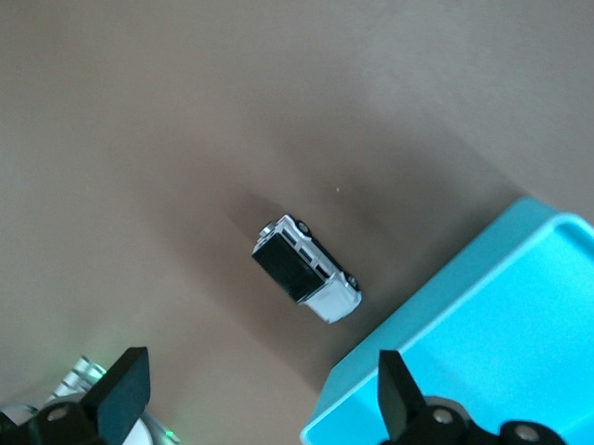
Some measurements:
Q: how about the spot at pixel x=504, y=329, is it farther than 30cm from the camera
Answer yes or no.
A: yes
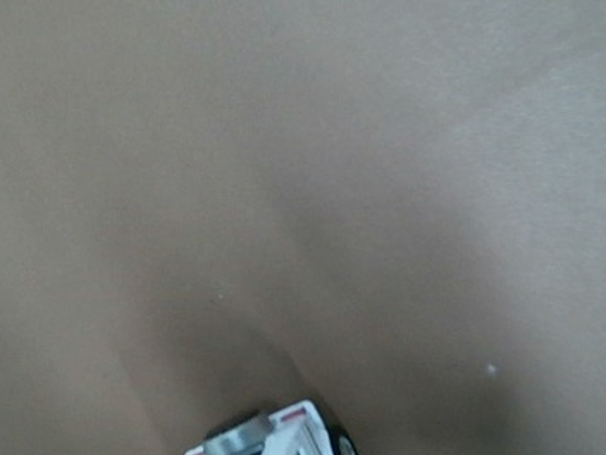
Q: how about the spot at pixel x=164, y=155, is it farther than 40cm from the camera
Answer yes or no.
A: no
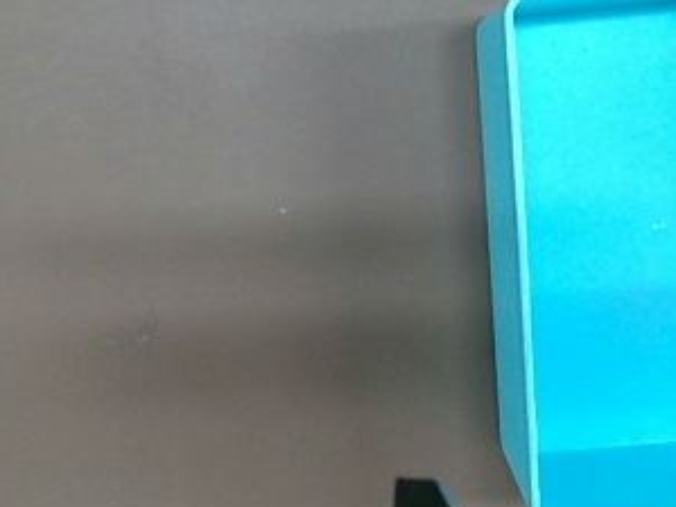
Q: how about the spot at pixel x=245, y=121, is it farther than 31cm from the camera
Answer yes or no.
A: yes
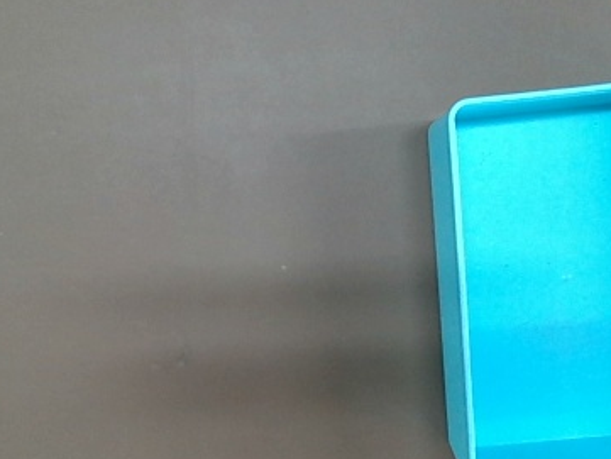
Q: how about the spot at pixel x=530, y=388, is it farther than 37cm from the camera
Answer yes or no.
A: yes
